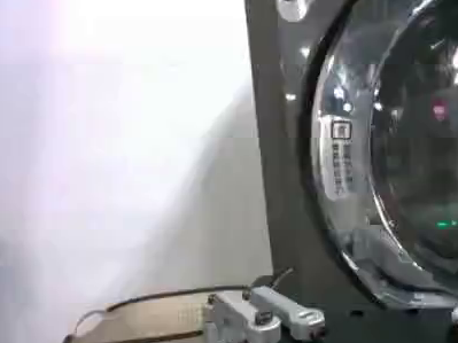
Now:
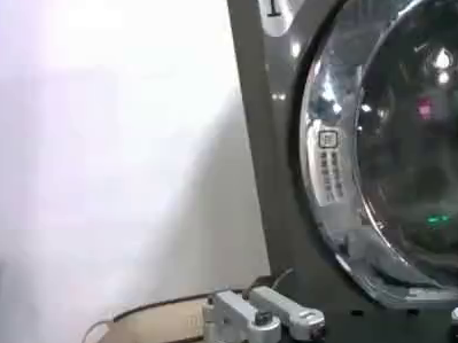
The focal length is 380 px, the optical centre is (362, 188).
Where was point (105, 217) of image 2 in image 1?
[106, 206]
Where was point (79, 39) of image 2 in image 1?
[92, 26]
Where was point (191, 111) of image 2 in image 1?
[199, 104]
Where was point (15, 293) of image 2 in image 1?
[11, 278]
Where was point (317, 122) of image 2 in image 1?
[330, 114]
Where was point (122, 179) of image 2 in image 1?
[126, 169]
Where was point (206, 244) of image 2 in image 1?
[206, 239]
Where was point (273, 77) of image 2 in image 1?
[287, 66]
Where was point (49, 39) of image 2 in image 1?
[62, 24]
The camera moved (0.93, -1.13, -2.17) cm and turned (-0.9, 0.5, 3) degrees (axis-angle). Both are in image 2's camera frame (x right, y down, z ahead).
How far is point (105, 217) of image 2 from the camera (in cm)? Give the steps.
In image 1: (106, 206)
Lens distortion: small
Corrected for the turn = (106, 206) rotated by (0.9, -0.5, -3) degrees = (103, 214)
Parallax in y = 214 - 217 = -3 px, too small to triangulate
Depth ~ 124.9 cm
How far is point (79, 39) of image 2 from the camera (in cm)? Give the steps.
In image 1: (92, 26)
Lens distortion: small
Corrected for the turn = (92, 26) rotated by (0.9, -0.5, -3) degrees = (77, 33)
Parallax in y = 33 - 39 = -6 px, too small to triangulate
Depth ~ 123.1 cm
